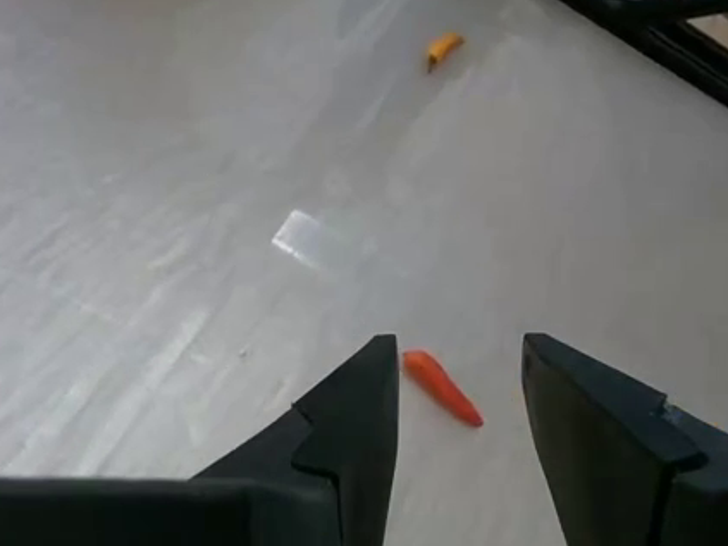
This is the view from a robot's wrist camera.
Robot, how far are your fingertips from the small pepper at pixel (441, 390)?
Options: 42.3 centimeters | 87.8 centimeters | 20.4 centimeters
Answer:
20.4 centimeters
